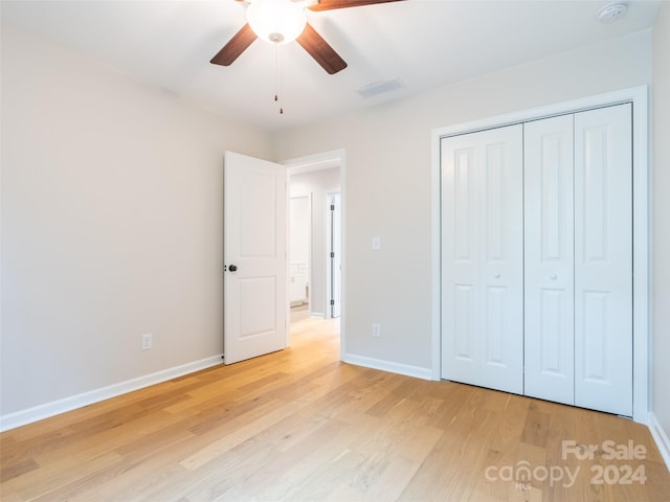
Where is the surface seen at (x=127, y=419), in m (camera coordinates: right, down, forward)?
(-1.34, 1.09, 2.20)

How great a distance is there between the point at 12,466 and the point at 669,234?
355 cm

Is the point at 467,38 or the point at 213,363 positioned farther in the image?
the point at 213,363

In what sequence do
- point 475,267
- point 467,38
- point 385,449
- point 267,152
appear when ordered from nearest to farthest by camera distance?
point 385,449
point 467,38
point 475,267
point 267,152

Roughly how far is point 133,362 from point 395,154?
2.82 m

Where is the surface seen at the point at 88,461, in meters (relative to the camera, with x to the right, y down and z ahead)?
(-1.27, 1.09, 1.75)

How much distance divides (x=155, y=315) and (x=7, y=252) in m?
1.06

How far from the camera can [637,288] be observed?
2.13 m

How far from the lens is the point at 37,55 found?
86.7 inches

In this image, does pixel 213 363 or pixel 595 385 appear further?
pixel 213 363

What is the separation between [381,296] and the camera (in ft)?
10.4

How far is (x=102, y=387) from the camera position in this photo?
250cm

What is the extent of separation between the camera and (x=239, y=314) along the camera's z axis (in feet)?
11.1

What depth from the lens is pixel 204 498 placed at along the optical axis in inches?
58.3

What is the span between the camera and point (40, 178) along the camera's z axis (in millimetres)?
2219

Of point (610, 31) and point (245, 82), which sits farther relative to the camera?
point (245, 82)

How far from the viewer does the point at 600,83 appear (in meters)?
2.25

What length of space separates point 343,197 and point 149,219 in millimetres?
1754

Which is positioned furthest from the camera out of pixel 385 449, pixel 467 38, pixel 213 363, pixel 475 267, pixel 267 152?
pixel 267 152

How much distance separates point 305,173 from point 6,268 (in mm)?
4396

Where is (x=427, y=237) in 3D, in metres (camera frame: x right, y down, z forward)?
(0.80, -0.11, 2.92)

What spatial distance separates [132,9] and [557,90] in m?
2.78

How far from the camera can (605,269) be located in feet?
7.34
